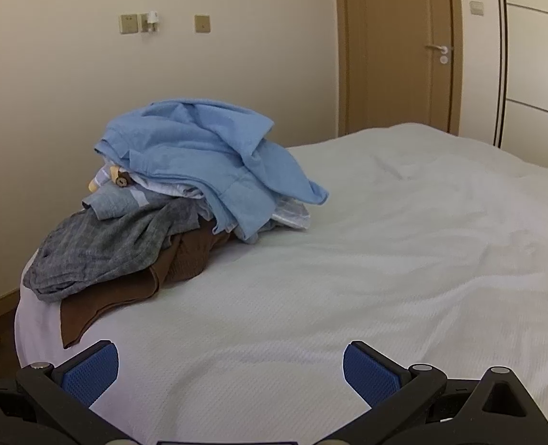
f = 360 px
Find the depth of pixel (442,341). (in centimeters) It's roughly 31.6 centimeters from the lens.
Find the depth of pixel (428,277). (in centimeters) It's roughly 42.8 centimeters from the lens.
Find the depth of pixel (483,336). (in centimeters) It's roughly 32.0 centimeters from the lens.
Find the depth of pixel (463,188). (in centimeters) It's roughly 69.2 centimeters from the lens.
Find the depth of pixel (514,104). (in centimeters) It's roughly 173.4 centimeters from the lens.
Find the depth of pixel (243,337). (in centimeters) It's roughly 30.9 centimeters from the lens.
